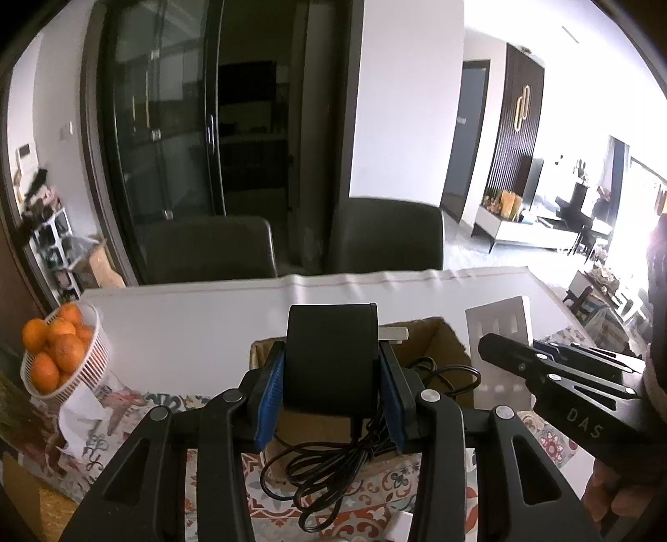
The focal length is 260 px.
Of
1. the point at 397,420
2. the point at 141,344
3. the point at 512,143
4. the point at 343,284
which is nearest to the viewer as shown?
the point at 397,420

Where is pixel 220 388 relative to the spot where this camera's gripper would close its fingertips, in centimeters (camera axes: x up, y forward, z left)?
(-13.7, 23.8, 18.0)

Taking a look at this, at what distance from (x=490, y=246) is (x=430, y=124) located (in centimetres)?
177.4

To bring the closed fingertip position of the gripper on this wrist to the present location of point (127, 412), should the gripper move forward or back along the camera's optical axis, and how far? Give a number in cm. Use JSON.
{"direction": "forward", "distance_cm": 11.4}

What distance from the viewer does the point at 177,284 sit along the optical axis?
0.563 metres

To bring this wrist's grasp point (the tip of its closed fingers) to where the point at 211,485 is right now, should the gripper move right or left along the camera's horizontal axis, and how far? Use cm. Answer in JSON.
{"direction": "left", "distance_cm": 2.8}

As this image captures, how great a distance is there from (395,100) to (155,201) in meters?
1.502

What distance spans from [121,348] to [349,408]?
1.761 ft

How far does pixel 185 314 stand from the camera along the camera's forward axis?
48.7 cm

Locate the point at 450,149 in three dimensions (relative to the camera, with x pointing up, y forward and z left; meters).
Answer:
(0.810, 1.270, -0.718)

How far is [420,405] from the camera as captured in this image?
0.074 meters

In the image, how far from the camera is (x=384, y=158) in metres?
1.263

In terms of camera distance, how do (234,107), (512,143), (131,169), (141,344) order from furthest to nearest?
(234,107)
(512,143)
(131,169)
(141,344)

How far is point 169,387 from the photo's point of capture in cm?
35.1

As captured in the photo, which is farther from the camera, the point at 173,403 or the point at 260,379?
the point at 173,403

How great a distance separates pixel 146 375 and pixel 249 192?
10.024 feet

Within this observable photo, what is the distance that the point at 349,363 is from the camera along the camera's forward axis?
4.18 inches

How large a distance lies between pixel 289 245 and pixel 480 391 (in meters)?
1.763

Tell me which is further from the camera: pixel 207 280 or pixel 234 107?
pixel 234 107

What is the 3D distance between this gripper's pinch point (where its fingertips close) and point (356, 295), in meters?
0.447

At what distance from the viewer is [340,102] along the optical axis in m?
1.100

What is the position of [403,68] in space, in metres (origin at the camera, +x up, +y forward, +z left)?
(1.116, 0.937, -0.379)

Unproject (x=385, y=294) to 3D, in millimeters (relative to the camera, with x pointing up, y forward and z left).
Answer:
(-26, 579, -126)

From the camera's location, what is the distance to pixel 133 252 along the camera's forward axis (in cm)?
140.2

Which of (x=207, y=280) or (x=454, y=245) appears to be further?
(x=454, y=245)

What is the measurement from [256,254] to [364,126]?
0.971m

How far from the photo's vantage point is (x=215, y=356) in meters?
0.416
